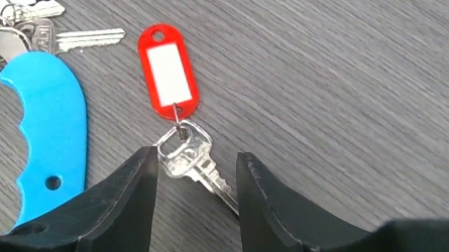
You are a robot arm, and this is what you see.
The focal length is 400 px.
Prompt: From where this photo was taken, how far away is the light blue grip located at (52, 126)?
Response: 17.0 cm.

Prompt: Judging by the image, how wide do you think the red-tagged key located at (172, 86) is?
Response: 2.2 cm.

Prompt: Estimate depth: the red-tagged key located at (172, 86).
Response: 17.9 cm.

